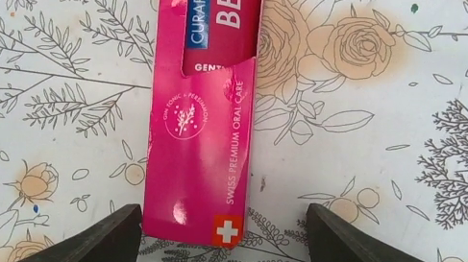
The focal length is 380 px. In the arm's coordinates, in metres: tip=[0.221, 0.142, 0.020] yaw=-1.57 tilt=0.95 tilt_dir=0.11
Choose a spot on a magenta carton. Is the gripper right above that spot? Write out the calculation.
Magenta carton: at (208, 112)
Going straight down, the gripper lands at: (222, 213)
Offset right in the picture: about -0.002 m
Offset up in the picture: about 0.036 m
Picture right, in the arm's axes = (cos(yaw), sin(yaw)) = (cos(-1.57), sin(-1.57)) = (0.001, -1.000)
Picture up, in the arm's axes = (-sin(yaw), cos(yaw)) = (1.000, 0.001)
Move = offset right * picture right + offset up * picture up = -0.002 * (0.001, -1.000) + 0.036 * (1.000, 0.001) = (0.036, 0.002) m
Target = tip + move = (0.221, 0.142) + (0.036, 0.002) = (0.257, 0.144) m
Distance to move = sqrt(0.036^2 + 0.002^2) = 0.036 m
Lined up (within 0.02 m)? 0.036 >= 0.02, so no
